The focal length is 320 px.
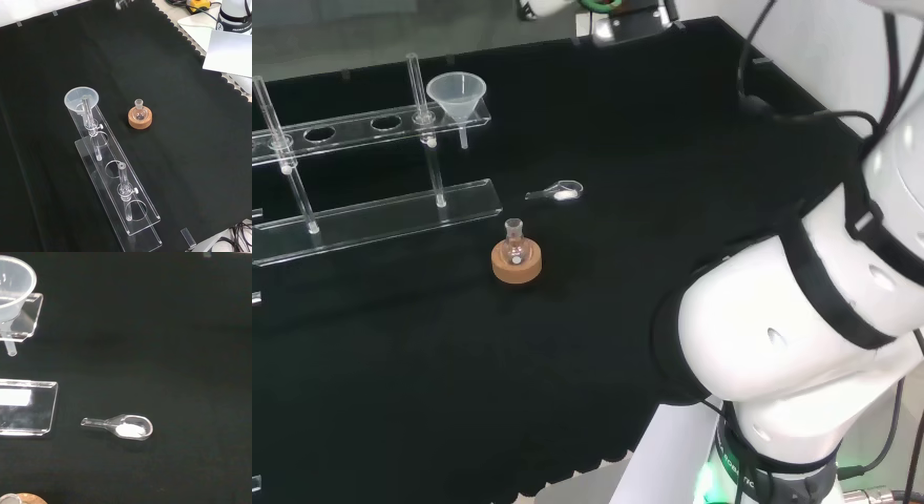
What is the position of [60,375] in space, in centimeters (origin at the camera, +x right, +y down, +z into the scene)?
(-11.3, -0.4, 55.4)

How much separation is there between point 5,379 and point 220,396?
0.364m

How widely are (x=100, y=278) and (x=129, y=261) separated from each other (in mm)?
114

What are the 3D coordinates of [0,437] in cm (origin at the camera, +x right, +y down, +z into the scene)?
(-18.0, 8.6, 46.8)

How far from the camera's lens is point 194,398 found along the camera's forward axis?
0.545 m

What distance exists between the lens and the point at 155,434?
49.3cm

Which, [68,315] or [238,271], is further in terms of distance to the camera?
[238,271]

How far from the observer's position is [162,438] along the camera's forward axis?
489 millimetres

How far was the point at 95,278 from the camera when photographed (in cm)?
75.9

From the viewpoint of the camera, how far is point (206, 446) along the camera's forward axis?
487mm

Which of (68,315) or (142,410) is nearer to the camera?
(142,410)

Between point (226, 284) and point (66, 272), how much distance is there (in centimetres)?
38.7

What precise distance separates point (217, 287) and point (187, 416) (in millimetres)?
403

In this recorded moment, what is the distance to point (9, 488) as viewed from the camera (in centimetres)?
42.1

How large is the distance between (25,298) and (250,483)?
381 millimetres

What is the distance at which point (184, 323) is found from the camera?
0.676 m

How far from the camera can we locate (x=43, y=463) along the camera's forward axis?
1.465 ft

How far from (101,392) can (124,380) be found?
0.047 m

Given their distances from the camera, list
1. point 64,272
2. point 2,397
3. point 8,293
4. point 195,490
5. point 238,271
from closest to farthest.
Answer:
point 8,293 → point 195,490 → point 2,397 → point 64,272 → point 238,271

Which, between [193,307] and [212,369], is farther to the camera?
[193,307]

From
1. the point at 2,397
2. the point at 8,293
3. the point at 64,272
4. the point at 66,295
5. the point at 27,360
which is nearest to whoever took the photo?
the point at 8,293

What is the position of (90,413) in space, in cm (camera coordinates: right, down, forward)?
(-5.6, 5.6, 50.8)

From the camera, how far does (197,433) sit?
1.641ft
